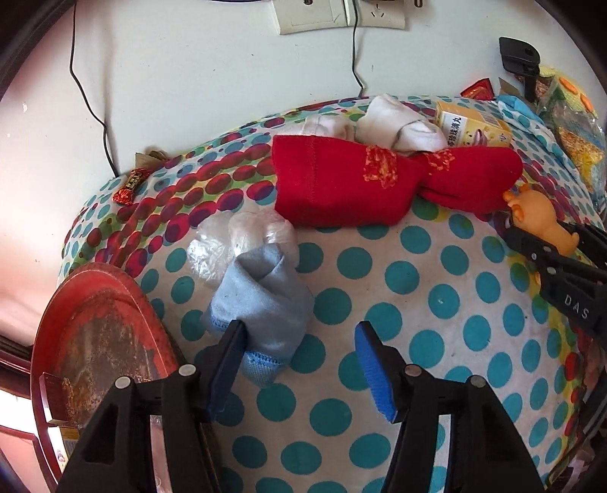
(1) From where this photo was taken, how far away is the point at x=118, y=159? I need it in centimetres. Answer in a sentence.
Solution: The camera is separated from the point at x=118, y=159 by 24.7 centimetres.
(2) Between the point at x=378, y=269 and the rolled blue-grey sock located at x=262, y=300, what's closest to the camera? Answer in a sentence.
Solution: Comparing the point at x=378, y=269 with the rolled blue-grey sock located at x=262, y=300, the nearer to the camera is the rolled blue-grey sock located at x=262, y=300.
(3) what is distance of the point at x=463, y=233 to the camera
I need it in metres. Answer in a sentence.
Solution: Measured from the camera, the point at x=463, y=233 is 0.149 metres away.
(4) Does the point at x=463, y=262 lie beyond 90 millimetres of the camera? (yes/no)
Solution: yes
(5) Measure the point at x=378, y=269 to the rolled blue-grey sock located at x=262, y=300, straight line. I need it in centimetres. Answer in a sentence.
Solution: distance from the point at x=378, y=269 to the rolled blue-grey sock located at x=262, y=300 is roughly 8.2 centimetres
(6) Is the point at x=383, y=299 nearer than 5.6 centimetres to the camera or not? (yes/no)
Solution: no
